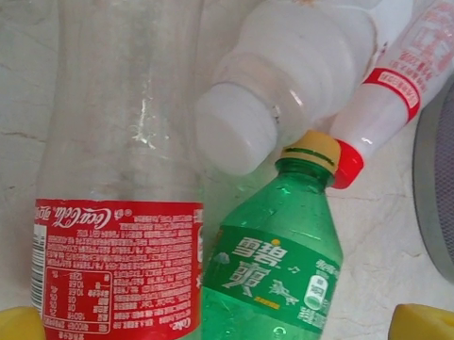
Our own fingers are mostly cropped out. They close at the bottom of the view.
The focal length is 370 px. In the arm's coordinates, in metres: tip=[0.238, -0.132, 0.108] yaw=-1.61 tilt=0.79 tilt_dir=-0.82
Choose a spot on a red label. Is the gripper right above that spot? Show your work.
Red label: at (116, 283)
Going straight down, the gripper lands at: (161, 302)
Gap right in the image: about -0.013 m
Gap up in the image: about 0.007 m
Image right, in the arm's axes = (cos(yaw), sin(yaw)) = (cos(-1.61), sin(-1.61)) = (-0.039, -0.999)
Image up, in the arm's axes = (-sin(yaw), cos(yaw)) = (0.999, -0.039)
Move = gap right * image right + gap up * image up = -0.013 * (-0.039, -0.999) + 0.007 * (0.999, -0.039) = (0.007, 0.013) m
Target = tip + move = (0.238, -0.132) + (0.007, 0.013) = (0.245, -0.119) m
Distance to move = sqrt(0.007^2 + 0.013^2) = 0.015 m
Lined up (within 0.02 m)? 0.015 < 0.02, so yes
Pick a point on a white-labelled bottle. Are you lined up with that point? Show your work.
White-labelled bottle: at (311, 42)
Going straight down, the gripper lands at: (161, 302)
Gap right in the image: about 0.070 m
Gap up in the image: about 0.103 m
Image right, in the arm's axes = (cos(yaw), sin(yaw)) = (cos(-1.61), sin(-1.61)) = (-0.039, -0.999)
Image up, in the arm's axes = (-sin(yaw), cos(yaw)) = (0.999, -0.039)
Move = gap right * image right + gap up * image up = 0.070 * (-0.039, -0.999) + 0.103 * (0.999, -0.039) = (0.100, -0.074) m
Target = tip + move = (0.238, -0.132) + (0.100, -0.074) = (0.338, -0.206) m
Distance to move = sqrt(0.100^2 + (-0.074)^2) = 0.124 m
Lined up (within 0.02 m)? 0.124 >= 0.02, so no
